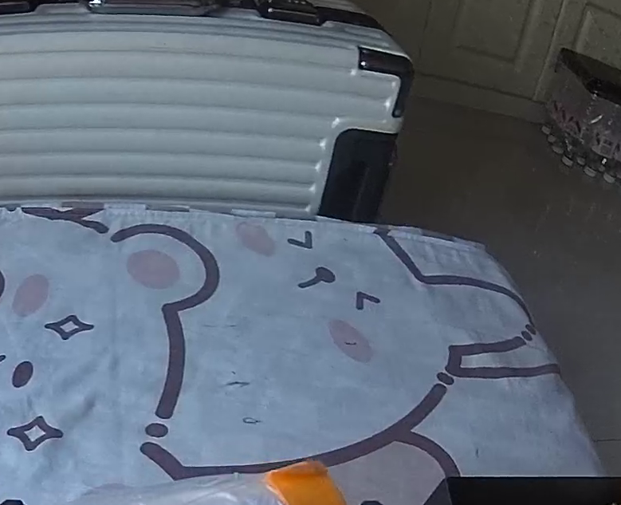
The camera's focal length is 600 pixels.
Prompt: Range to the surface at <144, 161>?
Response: 54.0 centimeters.

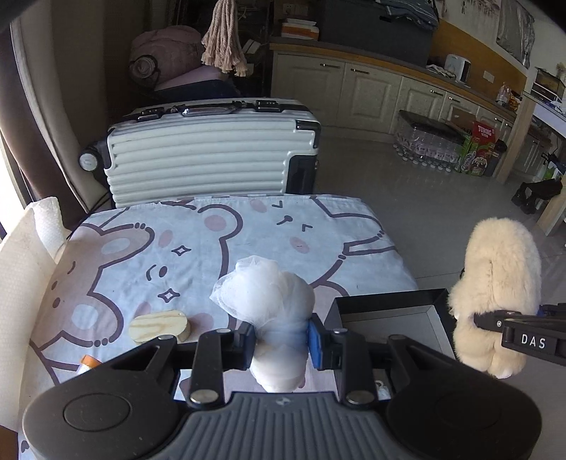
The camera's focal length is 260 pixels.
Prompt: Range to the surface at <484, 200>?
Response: 114.2 centimeters.

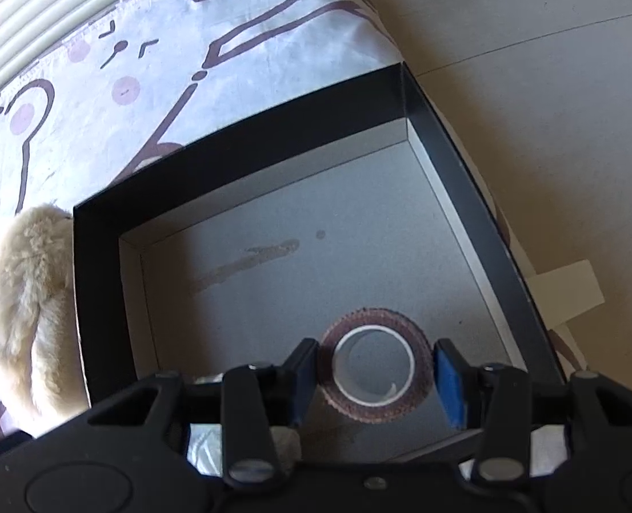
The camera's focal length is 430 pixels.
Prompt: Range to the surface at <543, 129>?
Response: 41.9 centimeters.

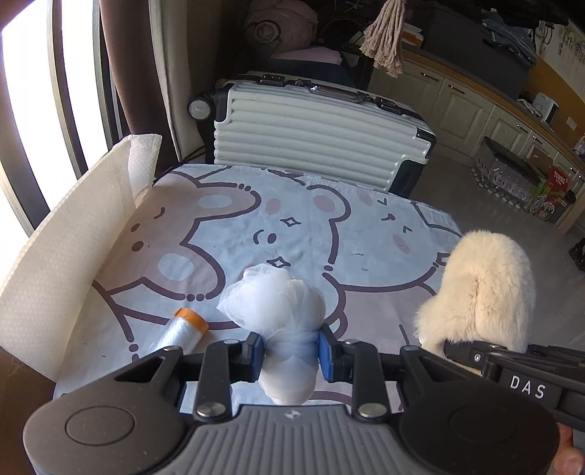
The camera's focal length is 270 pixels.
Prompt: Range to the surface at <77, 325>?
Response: 32.7 centimeters.

